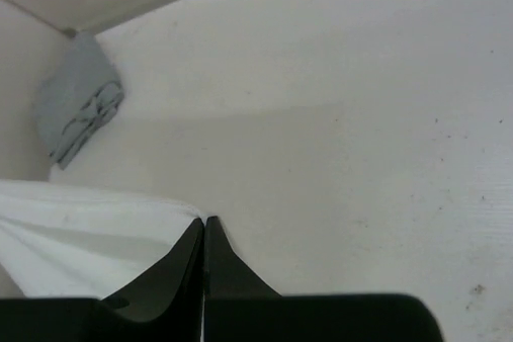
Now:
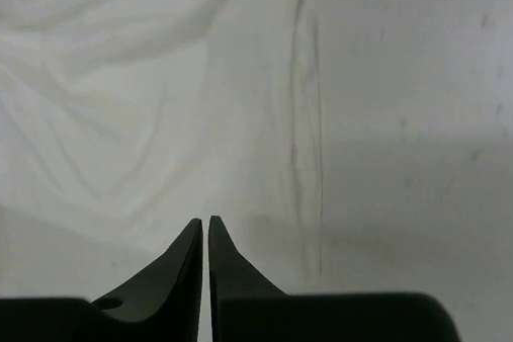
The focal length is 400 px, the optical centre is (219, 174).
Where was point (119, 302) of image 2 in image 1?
on the gripper
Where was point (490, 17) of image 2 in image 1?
[441, 158]
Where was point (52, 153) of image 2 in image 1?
[202, 205]
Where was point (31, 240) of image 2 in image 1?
hidden
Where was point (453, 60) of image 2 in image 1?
[428, 172]
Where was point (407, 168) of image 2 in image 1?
[411, 213]
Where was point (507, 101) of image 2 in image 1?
[448, 188]
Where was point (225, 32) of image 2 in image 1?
[328, 152]
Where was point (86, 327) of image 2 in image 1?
on the gripper
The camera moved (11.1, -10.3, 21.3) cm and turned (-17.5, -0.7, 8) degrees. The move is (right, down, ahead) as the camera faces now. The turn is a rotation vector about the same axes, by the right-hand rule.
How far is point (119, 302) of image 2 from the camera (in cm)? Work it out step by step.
Same point in image 1: it moves with the camera, so can't triangulate
Estimated depth ≈ 7.5 cm
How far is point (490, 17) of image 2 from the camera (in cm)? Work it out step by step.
Same point in image 1: (441, 158)
Lens distortion: small
With the camera's turn undone = (441, 158) rotated by (17.5, 0.7, -8) degrees = (451, -5)
Shift in x = 451 - 490 = -39 px
Pixels from centre = 451 - 219 = 232 px
Depth = (focal length × move right - pixels from centre × move ahead) / shift = (400 × 11.1 - 232 × 21.3) / (-39) = (4440 - 4941.6) / (-39) = -501.6 / (-39) = 12.9 cm
